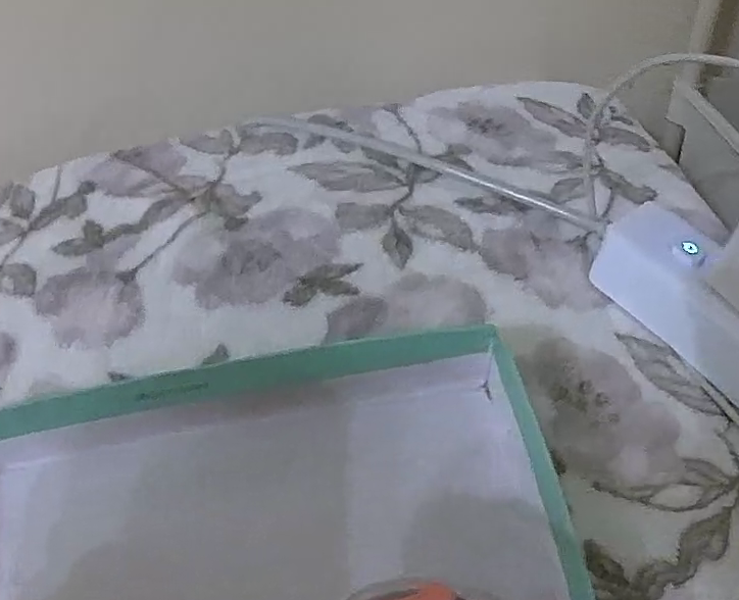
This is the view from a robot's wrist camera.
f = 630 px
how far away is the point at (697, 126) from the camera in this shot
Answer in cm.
42 cm
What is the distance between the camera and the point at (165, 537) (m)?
0.19 m
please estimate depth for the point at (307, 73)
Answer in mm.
390 mm
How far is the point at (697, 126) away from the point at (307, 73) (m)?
0.28 m
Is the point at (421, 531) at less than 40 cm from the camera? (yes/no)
Yes
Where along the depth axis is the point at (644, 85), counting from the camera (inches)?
17 in
